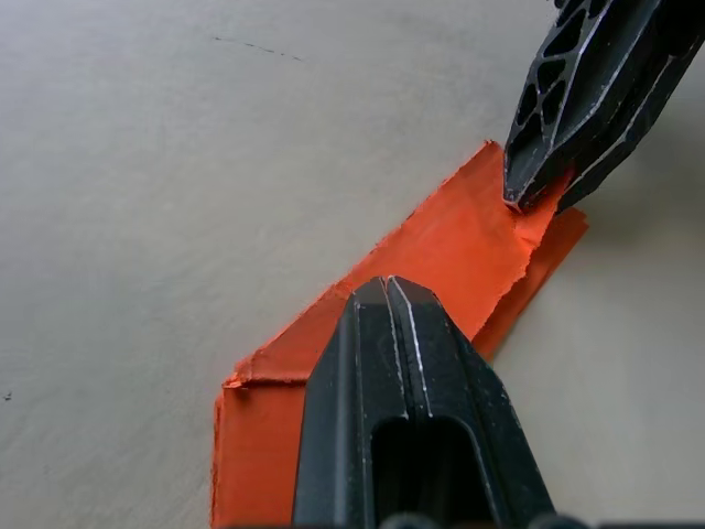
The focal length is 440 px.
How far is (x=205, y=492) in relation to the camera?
0.259 feet

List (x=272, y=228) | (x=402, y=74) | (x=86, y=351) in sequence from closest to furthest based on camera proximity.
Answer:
(x=86, y=351)
(x=272, y=228)
(x=402, y=74)

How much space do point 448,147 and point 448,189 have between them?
0.66 inches

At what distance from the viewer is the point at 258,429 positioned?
83 millimetres

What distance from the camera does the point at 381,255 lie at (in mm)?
116

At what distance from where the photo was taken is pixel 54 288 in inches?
3.63

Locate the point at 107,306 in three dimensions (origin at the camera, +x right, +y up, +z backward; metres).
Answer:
(-0.053, -0.010, -0.093)

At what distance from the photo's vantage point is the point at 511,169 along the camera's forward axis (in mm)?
126

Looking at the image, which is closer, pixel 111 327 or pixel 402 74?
pixel 111 327

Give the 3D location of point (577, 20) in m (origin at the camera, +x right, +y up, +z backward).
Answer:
(0.063, 0.068, -0.120)

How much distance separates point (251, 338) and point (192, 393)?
16mm

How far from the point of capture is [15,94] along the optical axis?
11.5 centimetres

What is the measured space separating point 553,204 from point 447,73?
0.068 m

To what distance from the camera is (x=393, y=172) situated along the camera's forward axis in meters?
0.131

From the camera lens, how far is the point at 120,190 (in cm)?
10.8

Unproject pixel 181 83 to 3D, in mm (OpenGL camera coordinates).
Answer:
(-52, 54, -130)

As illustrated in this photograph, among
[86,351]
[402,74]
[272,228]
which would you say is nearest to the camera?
[86,351]

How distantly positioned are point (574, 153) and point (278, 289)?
0.285 ft

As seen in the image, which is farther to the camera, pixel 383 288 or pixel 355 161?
pixel 355 161

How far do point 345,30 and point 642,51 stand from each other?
96 mm

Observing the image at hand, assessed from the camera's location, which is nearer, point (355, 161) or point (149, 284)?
point (149, 284)

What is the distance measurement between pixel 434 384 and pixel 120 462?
6.1 centimetres

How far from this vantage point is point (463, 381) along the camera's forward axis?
0.062m
